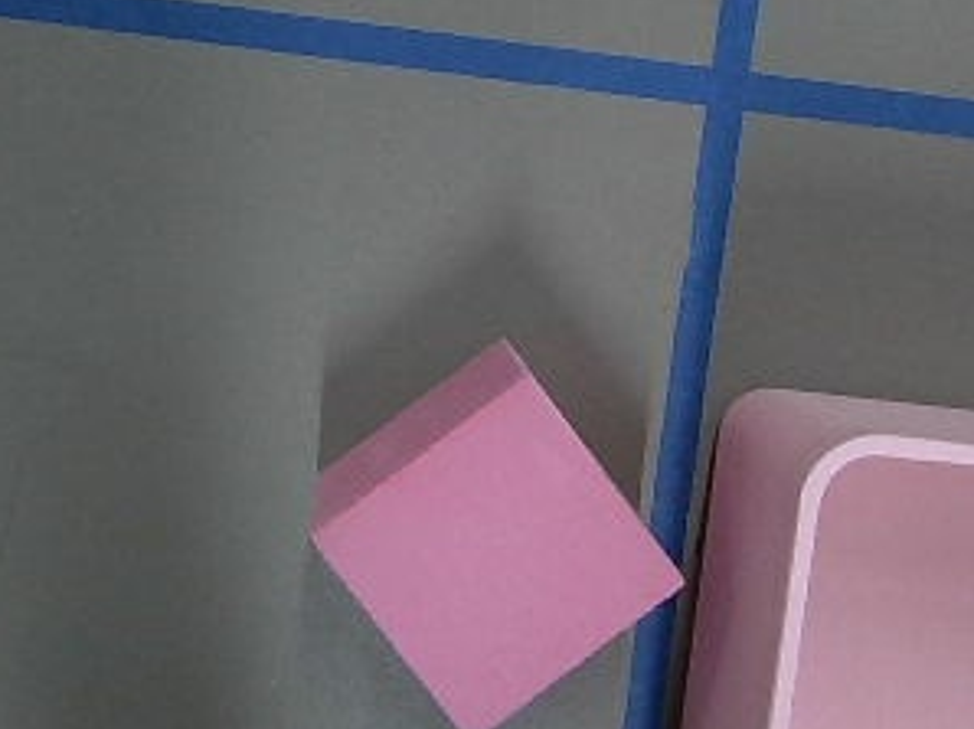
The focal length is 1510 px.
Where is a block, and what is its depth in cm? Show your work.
Pixel: (475, 527)
Opposite edges: (377, 623), (594, 460)
Size in the image = sqrt((594 - 377)^2 + (623 - 460)^2) = 271 px
True size ≈ 6.0 cm
Depth = focal length * true size / size in the image = 1510 * 6.0 / 271 = 33.4 cm
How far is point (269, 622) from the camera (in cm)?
39.5
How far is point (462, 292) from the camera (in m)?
0.39
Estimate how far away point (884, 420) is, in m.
0.34
